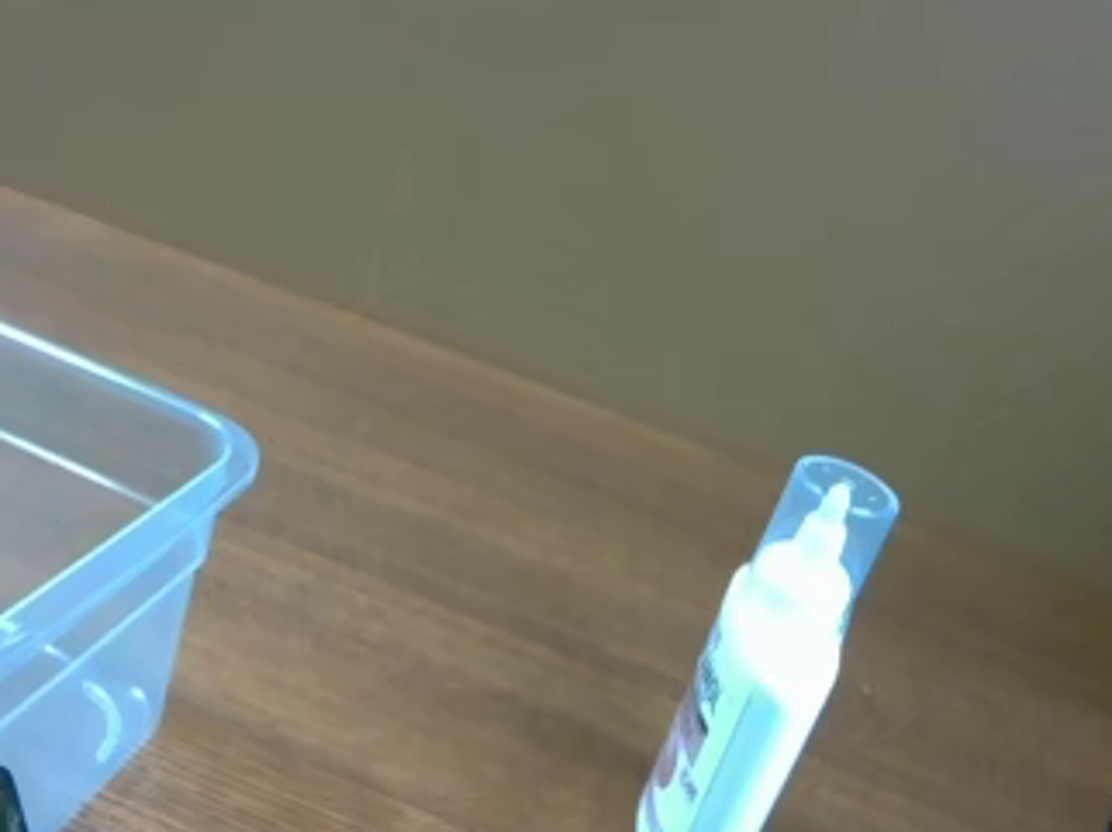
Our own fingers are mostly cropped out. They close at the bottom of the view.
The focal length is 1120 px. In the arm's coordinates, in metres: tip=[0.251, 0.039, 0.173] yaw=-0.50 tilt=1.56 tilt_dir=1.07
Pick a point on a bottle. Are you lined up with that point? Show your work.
Bottle: pixel (764, 678)
Spot straight below the gripper: below the image
Gap right in the image ~ 0.076 m
Gap up in the image ~ 0.168 m
Image right, in the arm's axes = (cos(yaw), sin(yaw)) = (cos(-0.50), sin(-0.50)) = (0.878, -0.479)
Image up, in the arm's axes = (-sin(yaw), cos(yaw)) = (0.479, 0.878)
Move = gap right * image right + gap up * image up = 0.076 * (0.878, -0.479) + 0.168 * (0.479, 0.878) = (0.147, 0.111) m
Target = tip + move = (0.251, 0.039) + (0.147, 0.111) = (0.398, 0.150) m
Distance to move = sqrt(0.147**2 + 0.111**2) = 0.184 m
Lined up (within 0.02 m)? 0.184 >= 0.02, so no
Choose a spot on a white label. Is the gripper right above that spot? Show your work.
White label: pixel (688, 764)
Spot straight below the gripper: below the image
Gap right in the image ~ 0.070 m
Gap up in the image ~ 0.180 m
Image right, in the arm's axes = (cos(yaw), sin(yaw)) = (cos(-0.50), sin(-0.50)) = (0.878, -0.479)
Image up, in the arm's axes = (-sin(yaw), cos(yaw)) = (0.479, 0.878)
Move = gap right * image right + gap up * image up = 0.070 * (0.878, -0.479) + 0.180 * (0.479, 0.878) = (0.148, 0.125) m
Target = tip + move = (0.251, 0.039) + (0.148, 0.125) = (0.399, 0.164) m
Distance to move = sqrt(0.148**2 + 0.125**2) = 0.194 m
Lined up (within 0.02 m)? 0.194 >= 0.02, so no
